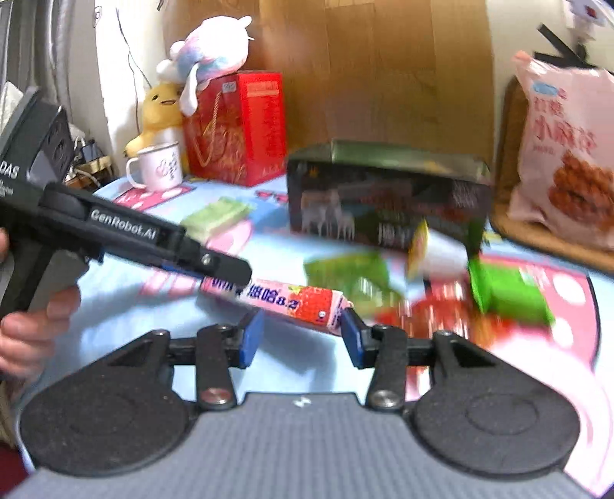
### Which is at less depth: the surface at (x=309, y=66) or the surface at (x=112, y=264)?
The surface at (x=112, y=264).

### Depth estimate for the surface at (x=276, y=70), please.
About 0.480 meters.

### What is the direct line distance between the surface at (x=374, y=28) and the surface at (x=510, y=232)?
About 0.359 meters.

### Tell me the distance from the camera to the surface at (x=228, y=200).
About 0.360 meters.

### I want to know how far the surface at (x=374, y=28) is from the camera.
About 0.343 meters.

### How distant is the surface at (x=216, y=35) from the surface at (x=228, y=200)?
About 0.319 meters.

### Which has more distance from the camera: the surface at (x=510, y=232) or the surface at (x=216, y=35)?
The surface at (x=216, y=35).

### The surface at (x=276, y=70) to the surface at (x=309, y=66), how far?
About 0.076 meters.

